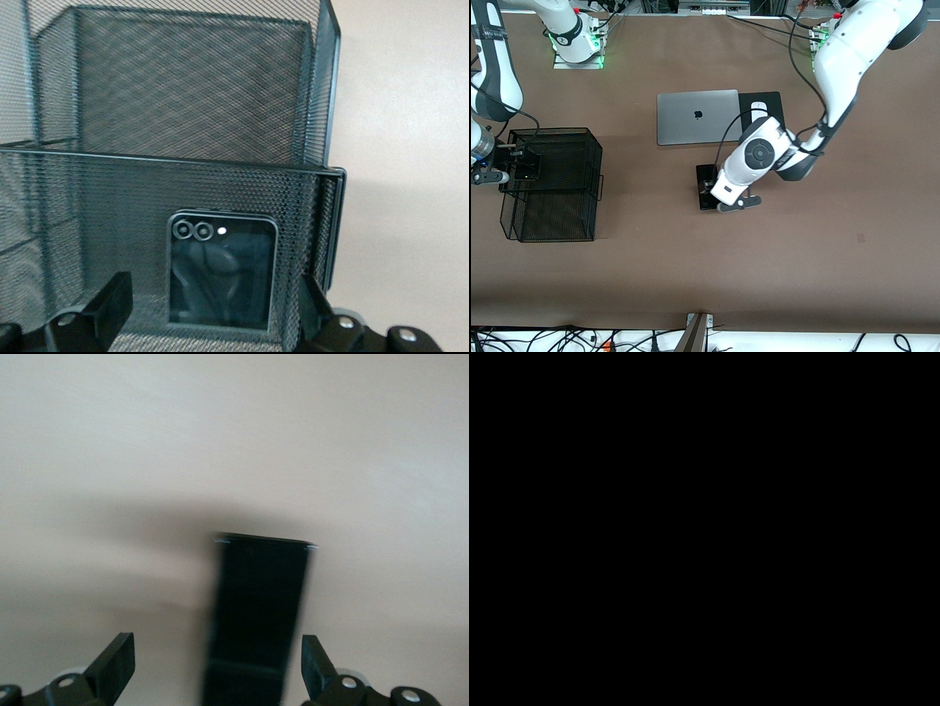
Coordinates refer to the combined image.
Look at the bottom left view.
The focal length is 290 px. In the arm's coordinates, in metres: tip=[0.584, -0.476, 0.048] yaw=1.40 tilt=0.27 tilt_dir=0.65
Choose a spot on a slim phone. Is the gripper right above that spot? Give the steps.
Slim phone: at (256, 619)
Spot straight below the gripper: (211, 609)
Error right in the image ~ 0.031 m
Error up in the image ~ -0.009 m
Image right, in the arm's axes = (cos(yaw), sin(yaw)) = (cos(1.40), sin(1.40)) = (0.170, 0.985)
Image up, in the arm's axes = (-sin(yaw), cos(yaw)) = (-0.985, 0.170)
Move = error right * image right + error up * image up = 0.031 * (0.170, 0.985) + (-0.009) * (-0.985, 0.170) = (0.014, 0.029) m
Target = tip + move = (0.584, -0.476) + (0.014, 0.029) = (0.598, -0.447) m
Distance to move = sqrt(0.014**2 + 0.029**2) = 0.032 m
Lined up (within 0.02 m)? 0.032 >= 0.02, so no
